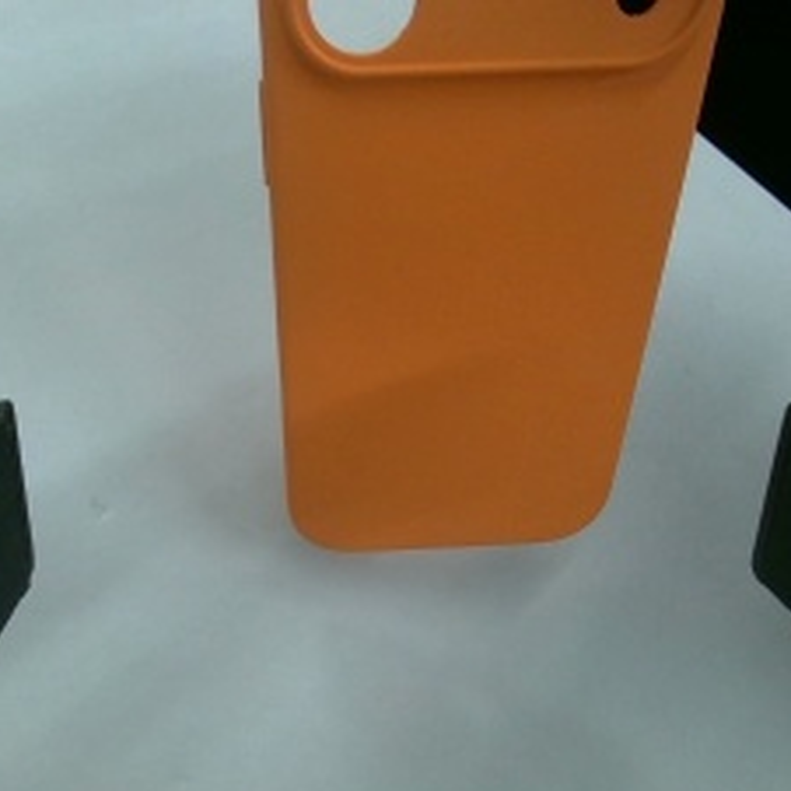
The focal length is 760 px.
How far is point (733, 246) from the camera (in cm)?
36.5
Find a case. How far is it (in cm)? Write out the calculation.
Position in the image: (470, 278)
Edge pixels: (274, 276), (659, 276)
Size in pixels = 659 − 274 = 385 px
Actual size ≈ 7.4 cm
Depth = focal length × actual size / size in pixels = 760 × 7.4 / 385 = 14.6 cm
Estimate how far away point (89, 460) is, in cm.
19.7
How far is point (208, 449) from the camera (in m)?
0.211
